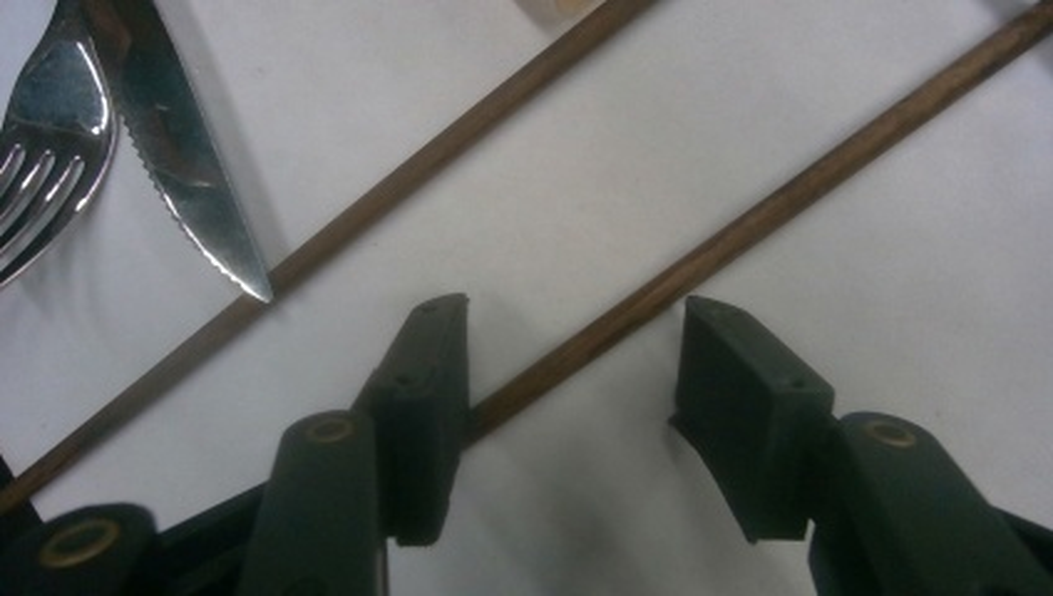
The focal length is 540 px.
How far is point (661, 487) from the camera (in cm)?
10.7
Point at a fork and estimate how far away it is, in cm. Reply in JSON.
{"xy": [60, 130], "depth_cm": 11.4}
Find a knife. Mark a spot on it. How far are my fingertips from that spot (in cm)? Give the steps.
Where the fingertips would meet: at (568, 330), depth ≈ 11.2 cm
Knife: at (145, 70), depth ≈ 11.1 cm
Forward = object depth - fingertip depth = 11.1 - 11.2 = -0.1 cm
Right of the fingertips ≈ -8.8 cm
Down from the fingertips ≈ -5.4 cm
Straight-line distance = √(forward² + right² + down²) = √((-0.1)² + (-8.8)² + (-5.4)²) = 10.3 cm
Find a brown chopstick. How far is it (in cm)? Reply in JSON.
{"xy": [242, 316], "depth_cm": 11.1}
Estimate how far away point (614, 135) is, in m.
0.114
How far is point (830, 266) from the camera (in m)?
0.111
